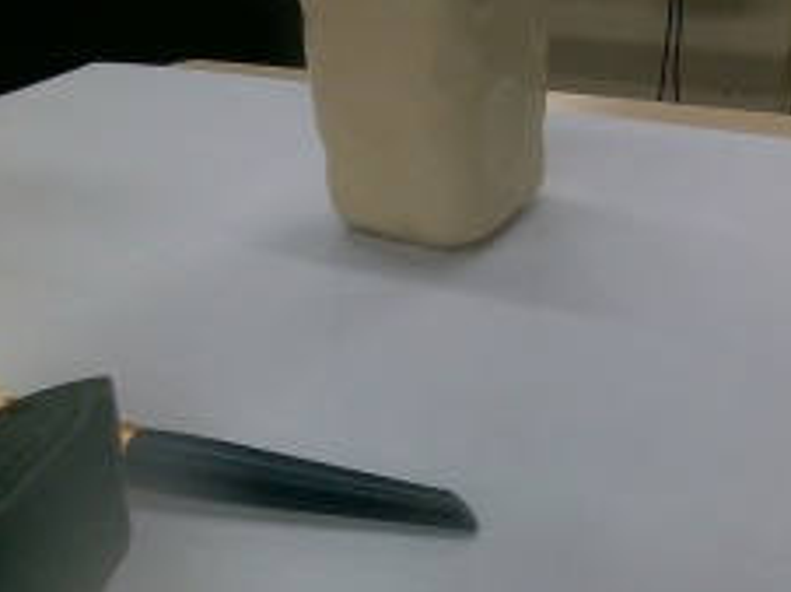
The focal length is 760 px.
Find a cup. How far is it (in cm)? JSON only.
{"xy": [428, 85], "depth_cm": 28.0}
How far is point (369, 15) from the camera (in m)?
0.276
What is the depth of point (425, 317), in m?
0.283
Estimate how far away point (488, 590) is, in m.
0.182
